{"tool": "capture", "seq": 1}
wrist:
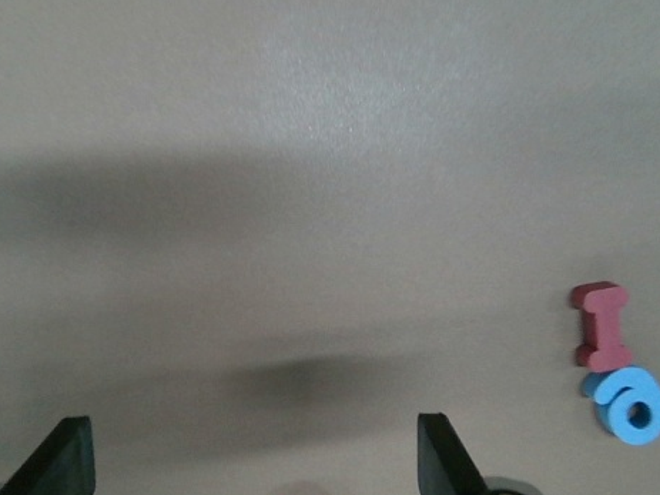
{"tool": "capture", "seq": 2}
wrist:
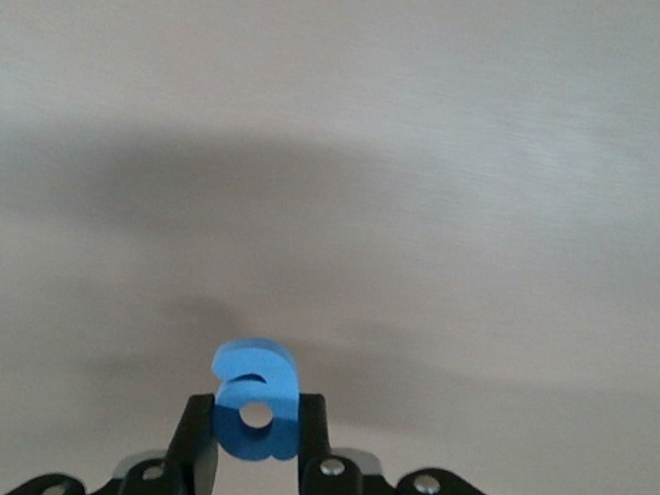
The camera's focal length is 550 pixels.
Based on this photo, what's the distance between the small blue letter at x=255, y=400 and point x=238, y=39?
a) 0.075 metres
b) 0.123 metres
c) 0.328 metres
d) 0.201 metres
b
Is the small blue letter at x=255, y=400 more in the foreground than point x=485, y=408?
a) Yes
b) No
a
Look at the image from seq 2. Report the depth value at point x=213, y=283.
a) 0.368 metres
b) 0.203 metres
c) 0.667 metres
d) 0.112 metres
b
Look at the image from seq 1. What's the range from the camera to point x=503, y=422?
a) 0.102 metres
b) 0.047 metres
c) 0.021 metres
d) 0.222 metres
d
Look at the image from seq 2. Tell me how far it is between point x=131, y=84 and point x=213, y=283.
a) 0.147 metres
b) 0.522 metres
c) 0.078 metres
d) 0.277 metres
c
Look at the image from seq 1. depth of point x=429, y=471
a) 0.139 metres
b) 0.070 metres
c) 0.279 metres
a
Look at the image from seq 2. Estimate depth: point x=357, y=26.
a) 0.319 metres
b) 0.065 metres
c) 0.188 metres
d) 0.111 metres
c
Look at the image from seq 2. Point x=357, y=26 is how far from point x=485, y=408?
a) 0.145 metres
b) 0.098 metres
a
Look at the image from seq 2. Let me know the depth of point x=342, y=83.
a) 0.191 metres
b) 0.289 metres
a
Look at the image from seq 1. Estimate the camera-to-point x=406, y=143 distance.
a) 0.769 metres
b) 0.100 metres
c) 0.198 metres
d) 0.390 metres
c
